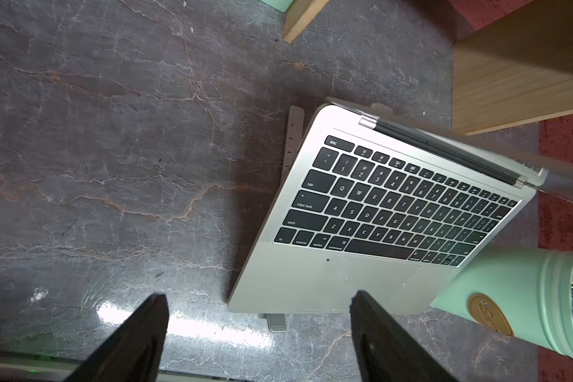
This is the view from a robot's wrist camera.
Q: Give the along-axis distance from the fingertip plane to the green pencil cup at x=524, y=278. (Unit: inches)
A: Approx. 4.6in.
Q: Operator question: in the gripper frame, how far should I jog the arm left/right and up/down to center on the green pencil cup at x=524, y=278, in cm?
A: 29.3cm right; 13.0cm down.
